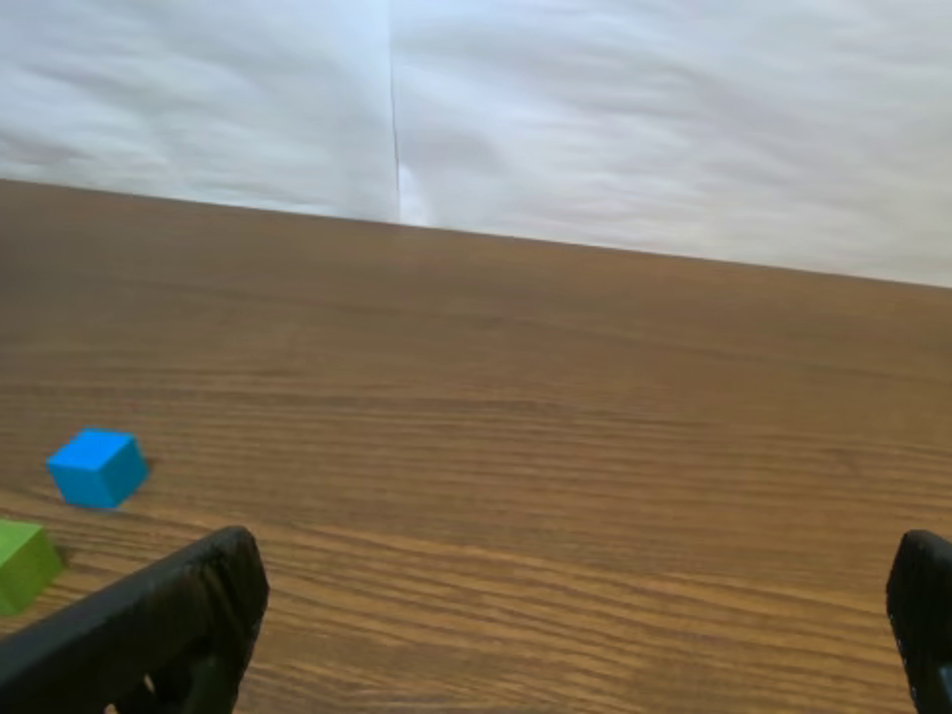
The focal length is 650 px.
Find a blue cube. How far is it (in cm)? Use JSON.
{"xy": [98, 469], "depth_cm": 30.5}
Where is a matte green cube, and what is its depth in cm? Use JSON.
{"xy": [2, 562], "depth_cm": 25.5}
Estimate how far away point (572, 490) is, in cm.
35.3
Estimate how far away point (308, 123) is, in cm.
60.4
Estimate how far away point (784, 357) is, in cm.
49.0
